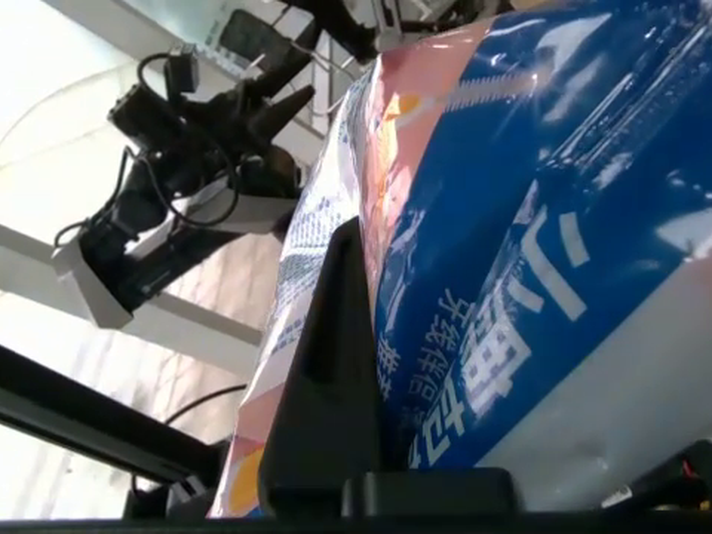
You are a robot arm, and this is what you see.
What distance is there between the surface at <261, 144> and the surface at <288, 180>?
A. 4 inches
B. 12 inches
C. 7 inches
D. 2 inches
D
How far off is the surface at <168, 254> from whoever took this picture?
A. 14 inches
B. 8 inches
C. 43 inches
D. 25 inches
D
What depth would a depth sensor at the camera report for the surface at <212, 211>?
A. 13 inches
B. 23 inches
B
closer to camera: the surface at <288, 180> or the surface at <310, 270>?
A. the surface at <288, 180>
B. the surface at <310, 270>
B
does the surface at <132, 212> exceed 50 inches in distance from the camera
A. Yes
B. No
B
